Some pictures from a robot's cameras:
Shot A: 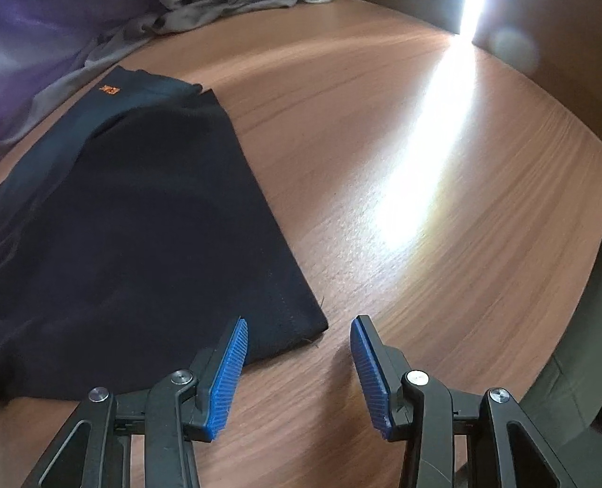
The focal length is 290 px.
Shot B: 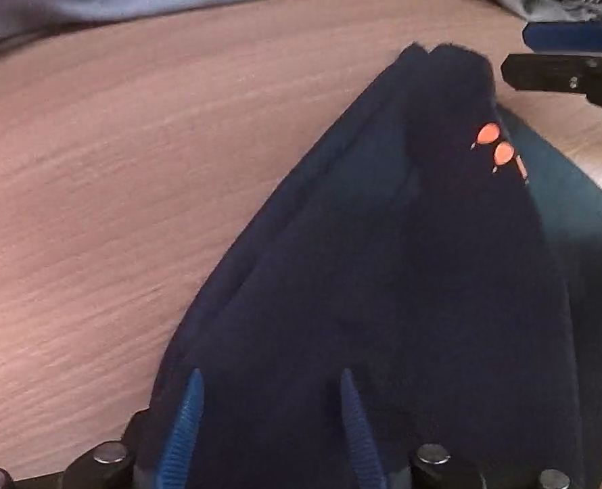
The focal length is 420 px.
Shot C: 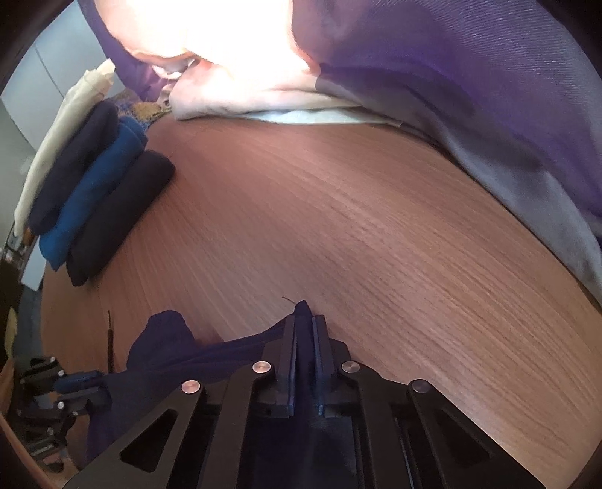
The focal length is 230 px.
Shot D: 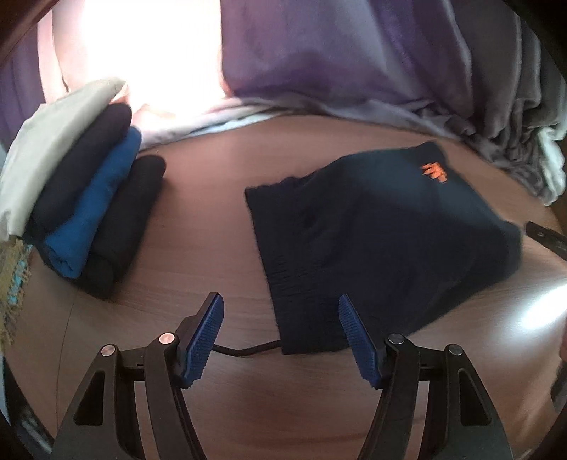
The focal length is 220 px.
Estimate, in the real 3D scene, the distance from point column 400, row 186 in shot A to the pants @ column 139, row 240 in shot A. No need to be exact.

Best guess: 17 cm.

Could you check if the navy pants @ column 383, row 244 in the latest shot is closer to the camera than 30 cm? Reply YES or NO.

YES

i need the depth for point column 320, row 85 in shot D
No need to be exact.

About 32 cm from the camera.

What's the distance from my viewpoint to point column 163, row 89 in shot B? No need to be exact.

20 cm from the camera.

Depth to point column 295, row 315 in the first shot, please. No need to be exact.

I'd say 14 cm.

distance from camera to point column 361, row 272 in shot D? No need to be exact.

Roughly 17 cm from the viewpoint.

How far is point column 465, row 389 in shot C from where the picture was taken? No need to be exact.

About 10 cm.

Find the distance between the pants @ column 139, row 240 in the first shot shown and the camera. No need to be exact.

About 16 cm from the camera.

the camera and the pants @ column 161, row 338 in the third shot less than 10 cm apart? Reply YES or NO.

NO

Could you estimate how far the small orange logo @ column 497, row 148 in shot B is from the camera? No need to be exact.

Around 19 cm.

